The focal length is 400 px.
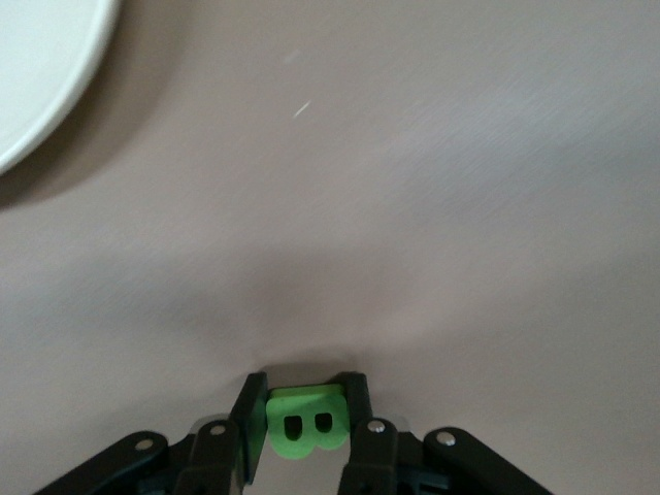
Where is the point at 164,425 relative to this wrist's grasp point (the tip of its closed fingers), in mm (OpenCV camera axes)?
(-59, 13, 0)

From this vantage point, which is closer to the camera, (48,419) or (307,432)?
(307,432)

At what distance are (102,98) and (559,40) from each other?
7.10 inches

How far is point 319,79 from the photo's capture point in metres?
0.155

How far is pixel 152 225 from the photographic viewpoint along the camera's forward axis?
160mm

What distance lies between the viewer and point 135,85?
0.515 feet

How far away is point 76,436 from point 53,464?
1.6 centimetres

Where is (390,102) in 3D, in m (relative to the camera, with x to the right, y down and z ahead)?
(0.023, -0.057, 0.155)

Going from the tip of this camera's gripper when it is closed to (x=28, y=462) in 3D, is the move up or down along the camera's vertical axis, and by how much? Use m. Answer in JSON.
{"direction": "down", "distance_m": 0.030}

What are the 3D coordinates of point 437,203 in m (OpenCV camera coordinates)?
(0.041, -0.018, 0.157)

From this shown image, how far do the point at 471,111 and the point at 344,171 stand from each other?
55 mm

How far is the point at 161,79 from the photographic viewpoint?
15.7cm

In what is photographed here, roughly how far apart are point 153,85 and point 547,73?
154 mm

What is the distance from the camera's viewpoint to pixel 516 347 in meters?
0.159

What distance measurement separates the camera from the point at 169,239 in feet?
0.525

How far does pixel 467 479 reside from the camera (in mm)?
93

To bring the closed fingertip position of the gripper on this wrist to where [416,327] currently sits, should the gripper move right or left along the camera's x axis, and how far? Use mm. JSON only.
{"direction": "right", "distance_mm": 44}

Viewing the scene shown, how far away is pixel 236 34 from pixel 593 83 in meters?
0.140

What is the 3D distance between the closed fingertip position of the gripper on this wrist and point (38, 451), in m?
0.115

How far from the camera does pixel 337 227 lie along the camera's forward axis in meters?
0.158

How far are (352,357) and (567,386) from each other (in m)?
0.088

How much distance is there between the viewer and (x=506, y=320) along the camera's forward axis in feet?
0.521

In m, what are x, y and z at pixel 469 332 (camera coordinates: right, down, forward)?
(0.055, 0.033, 0.159)
